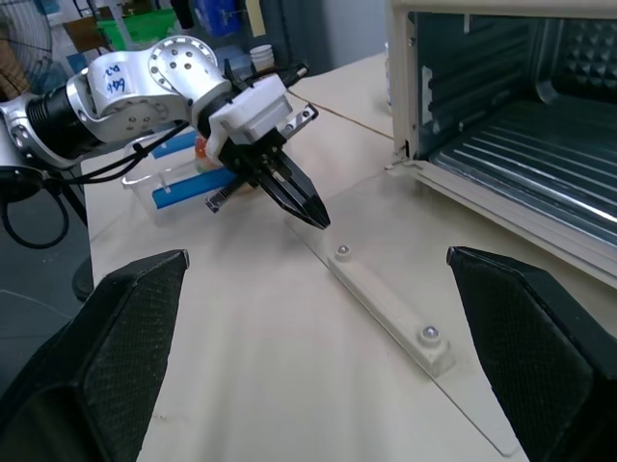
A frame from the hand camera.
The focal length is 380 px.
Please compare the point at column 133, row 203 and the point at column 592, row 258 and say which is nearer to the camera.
That's the point at column 592, row 258.
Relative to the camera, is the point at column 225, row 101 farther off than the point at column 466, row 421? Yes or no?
yes
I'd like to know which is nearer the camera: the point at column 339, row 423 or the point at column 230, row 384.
The point at column 339, row 423 is nearer the lens.
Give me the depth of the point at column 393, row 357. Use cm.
It's roughly 25.0 cm from the lens.
